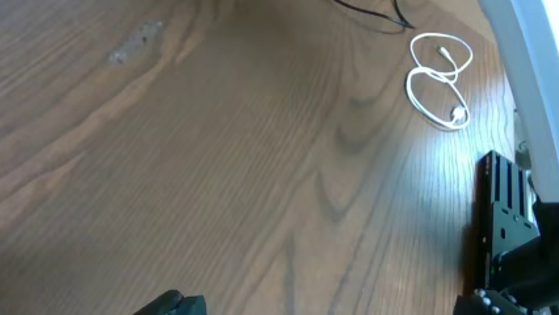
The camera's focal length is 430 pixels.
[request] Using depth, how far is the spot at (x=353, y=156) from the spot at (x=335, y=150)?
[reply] It comes to 0.9 inches.
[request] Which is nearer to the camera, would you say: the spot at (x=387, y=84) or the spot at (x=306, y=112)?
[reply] That's the spot at (x=306, y=112).
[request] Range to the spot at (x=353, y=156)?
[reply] About 18.7 inches.
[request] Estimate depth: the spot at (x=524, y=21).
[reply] The spot at (x=524, y=21) sits about 12.3 inches away.
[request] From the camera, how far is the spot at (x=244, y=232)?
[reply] The camera is 14.7 inches from the spot at (x=244, y=232).
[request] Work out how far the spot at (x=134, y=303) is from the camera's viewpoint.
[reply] Roughly 12.2 inches.
